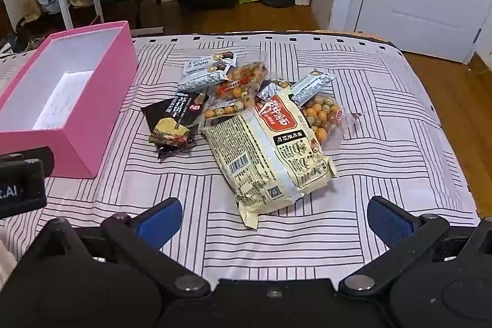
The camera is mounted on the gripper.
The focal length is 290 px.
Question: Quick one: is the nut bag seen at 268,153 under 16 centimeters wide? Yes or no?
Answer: Yes

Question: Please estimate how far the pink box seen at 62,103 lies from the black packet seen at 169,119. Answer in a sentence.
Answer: Taking depth into account, the pink box seen at 62,103 and the black packet seen at 169,119 are 28.0 centimeters apart.

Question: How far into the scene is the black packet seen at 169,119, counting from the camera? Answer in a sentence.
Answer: Measured from the camera, the black packet seen at 169,119 is 41.1 centimeters away.

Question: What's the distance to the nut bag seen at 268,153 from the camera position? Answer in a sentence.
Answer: The nut bag seen at 268,153 is at a depth of 33.7 centimeters.

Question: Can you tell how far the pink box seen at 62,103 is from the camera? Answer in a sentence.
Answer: The pink box seen at 62,103 lies at roughly 46.5 centimeters from the camera.

